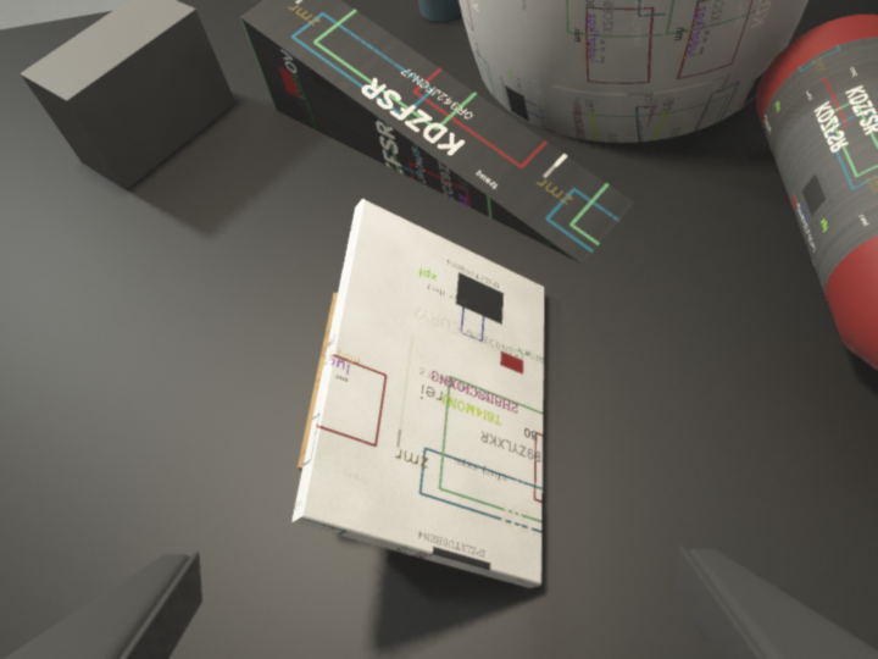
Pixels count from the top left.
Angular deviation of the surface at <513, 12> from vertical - 3 deg
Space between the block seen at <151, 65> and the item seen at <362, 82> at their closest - 26 mm
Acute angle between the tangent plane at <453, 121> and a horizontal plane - 16 deg
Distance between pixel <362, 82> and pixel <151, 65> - 107 mm
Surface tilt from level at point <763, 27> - 86 deg
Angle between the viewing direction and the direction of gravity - 35 deg
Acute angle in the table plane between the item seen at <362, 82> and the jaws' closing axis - 40 deg
